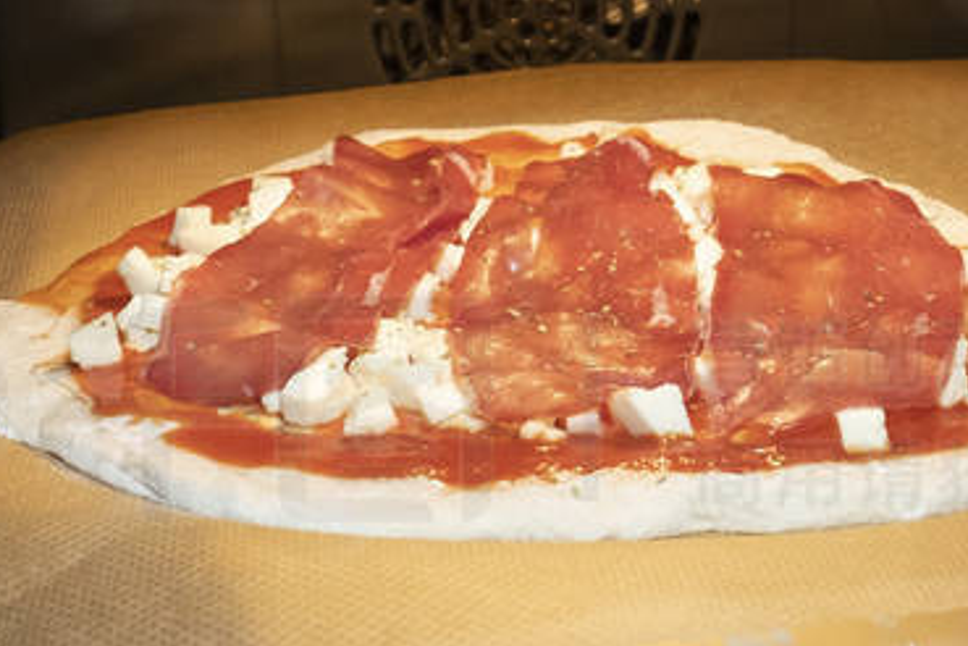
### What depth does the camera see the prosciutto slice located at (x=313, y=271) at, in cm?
About 70.8 centimeters

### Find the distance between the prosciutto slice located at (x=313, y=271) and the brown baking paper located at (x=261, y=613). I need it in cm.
About 13.7 centimeters

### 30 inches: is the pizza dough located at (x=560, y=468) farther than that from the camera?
No

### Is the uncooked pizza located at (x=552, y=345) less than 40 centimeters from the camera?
No

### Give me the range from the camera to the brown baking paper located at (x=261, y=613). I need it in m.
About 0.597 meters

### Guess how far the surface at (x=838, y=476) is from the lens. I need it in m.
About 0.646 meters

